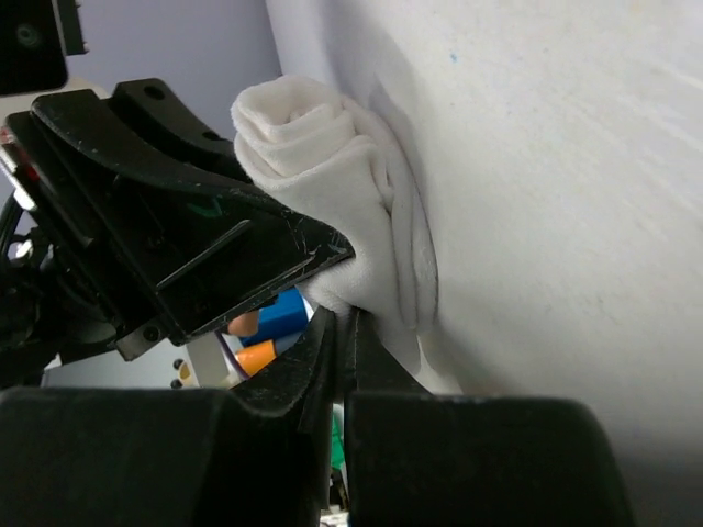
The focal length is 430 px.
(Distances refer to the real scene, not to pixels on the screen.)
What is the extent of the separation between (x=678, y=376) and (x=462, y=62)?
0.05m

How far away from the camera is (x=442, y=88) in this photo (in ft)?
0.25

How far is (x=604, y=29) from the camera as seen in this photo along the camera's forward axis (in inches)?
1.49

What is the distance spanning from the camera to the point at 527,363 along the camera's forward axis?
0.07 meters

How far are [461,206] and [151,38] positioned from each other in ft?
1.92

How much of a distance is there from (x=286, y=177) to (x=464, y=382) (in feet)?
0.24

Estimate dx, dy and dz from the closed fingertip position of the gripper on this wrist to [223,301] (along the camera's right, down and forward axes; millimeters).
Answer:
(-46, -3, 13)

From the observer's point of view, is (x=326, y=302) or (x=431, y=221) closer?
(x=431, y=221)

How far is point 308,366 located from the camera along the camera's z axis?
3.55 inches

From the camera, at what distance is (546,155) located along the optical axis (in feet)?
0.17

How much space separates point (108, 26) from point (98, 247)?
48.2 centimetres

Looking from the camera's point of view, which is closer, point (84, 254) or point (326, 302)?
point (326, 302)

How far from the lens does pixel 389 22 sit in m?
0.09

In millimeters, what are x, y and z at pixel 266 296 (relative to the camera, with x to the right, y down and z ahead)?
(-31, 12, 143)

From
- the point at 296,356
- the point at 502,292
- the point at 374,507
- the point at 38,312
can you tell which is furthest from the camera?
the point at 38,312

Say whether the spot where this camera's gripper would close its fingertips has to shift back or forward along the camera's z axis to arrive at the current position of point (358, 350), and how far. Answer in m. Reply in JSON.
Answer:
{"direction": "back", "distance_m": 0.050}

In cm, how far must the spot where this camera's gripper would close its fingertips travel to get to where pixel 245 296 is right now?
3.6

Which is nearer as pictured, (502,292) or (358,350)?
(502,292)

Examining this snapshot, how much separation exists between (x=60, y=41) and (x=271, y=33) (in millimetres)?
432

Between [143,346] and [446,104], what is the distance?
140 mm

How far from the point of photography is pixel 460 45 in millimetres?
64

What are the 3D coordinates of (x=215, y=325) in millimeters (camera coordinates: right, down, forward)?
(-52, 23, 156)

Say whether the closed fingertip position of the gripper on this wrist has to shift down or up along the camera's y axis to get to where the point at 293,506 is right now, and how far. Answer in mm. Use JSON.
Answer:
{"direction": "down", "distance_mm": 19}

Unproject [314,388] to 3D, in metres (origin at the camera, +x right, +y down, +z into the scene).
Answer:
(-0.008, 0.023, 0.079)

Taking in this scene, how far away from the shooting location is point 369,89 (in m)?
0.12

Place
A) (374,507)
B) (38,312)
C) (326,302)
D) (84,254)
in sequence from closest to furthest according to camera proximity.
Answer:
(374,507), (326,302), (84,254), (38,312)

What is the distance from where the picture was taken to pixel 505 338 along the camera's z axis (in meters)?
0.08
